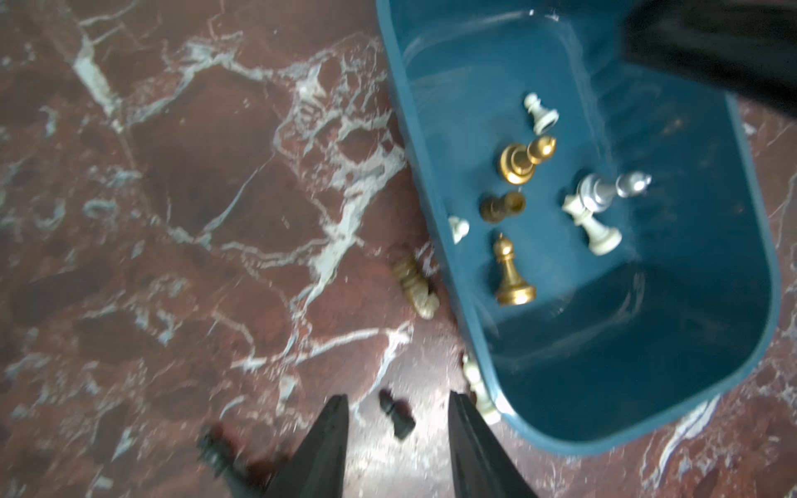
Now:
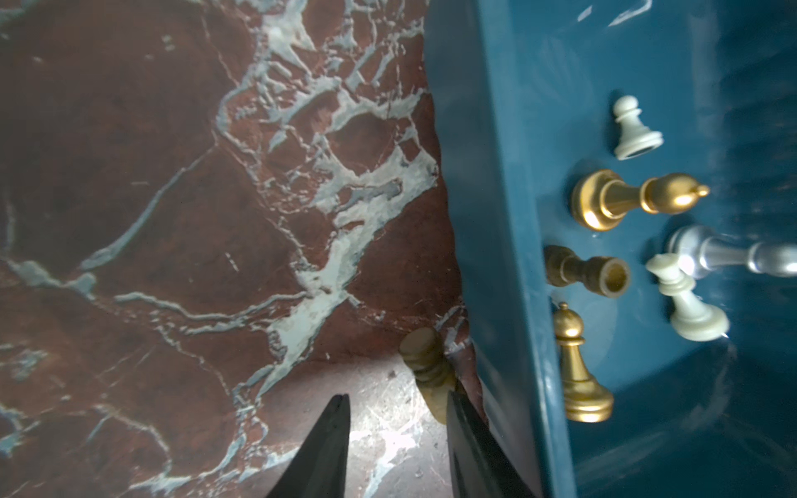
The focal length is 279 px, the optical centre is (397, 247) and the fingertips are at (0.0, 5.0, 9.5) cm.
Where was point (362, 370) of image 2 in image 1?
[368, 288]
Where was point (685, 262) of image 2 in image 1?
[585, 199]
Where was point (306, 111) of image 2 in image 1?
[323, 131]
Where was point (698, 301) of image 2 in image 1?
[598, 224]
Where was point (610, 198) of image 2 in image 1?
[516, 159]
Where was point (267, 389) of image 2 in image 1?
[310, 302]
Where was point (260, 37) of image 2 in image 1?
[294, 93]
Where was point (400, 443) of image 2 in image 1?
[399, 339]
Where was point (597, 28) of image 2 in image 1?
[504, 57]
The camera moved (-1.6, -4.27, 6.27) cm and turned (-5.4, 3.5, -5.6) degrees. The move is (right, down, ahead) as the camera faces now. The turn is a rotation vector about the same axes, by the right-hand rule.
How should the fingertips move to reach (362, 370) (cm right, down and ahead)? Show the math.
Same point in image 1: (368, 288)
Lens distortion: small
Corrected for the turn = (368, 288) rotated by (5.4, -3.5, 5.6) degrees = (348, 258)
Disparity in y = 258 - 370 = -112 px
Pixels from centre = 258 - 247 = 11 px
Depth = (focal length * move down - pixels from centre * move ahead) / disparity = (279 * (-4.27) - 11 * 6.27) / (-112) = (-1191.33 - 68.97) / (-112) = -1260.3 / (-112) = 11.3 cm
Right of the camera ~ -1.4 cm
Down from the camera ~ 4.7 cm
From the fingertips = (right, down, depth) - fingertips = (-1.4, 4.7, 11.3) - (0.0, 5.0, 9.5) = (-1.4, -0.3, 1.8) cm
Between the fingers? no
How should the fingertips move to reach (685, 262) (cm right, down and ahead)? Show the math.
Same point in image 1: (585, 199)
Lens distortion: small
Corrected for the turn = (585, 199) rotated by (5.4, -3.5, 5.6) degrees = (569, 191)
Disparity in x = 569 - 685 = -116 px
Pixels from centre = 569 - 397 = 172 px
Depth = (focal length * move right - pixels from centre * move ahead) / disparity = (279 * (-1.6) - 172 * 6.27) / (-116) = (-446.4 - 1078.44) / (-116) = -1524.84 / (-116) = 13.1 cm
Right of the camera = (x - centre x) * depth / focal length = (685 - 397) * 13.1 / 279 = 13.5 cm
Down from the camera = (y - centre y) * depth / focal length = (262 - 247) * 13.1 / 279 = 0.7 cm
From the fingertips = (right, down, depth) - fingertips = (13.5, 0.7, 13.1) - (0.0, 5.0, 9.5) = (13.5, -4.3, 3.6) cm
Between the fingers? no
